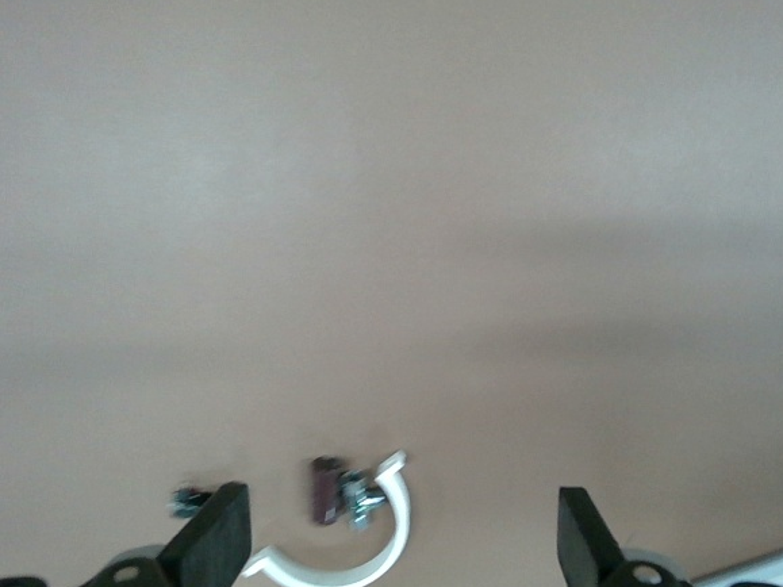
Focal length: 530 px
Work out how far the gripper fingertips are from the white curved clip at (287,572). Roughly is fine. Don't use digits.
forty-five centimetres

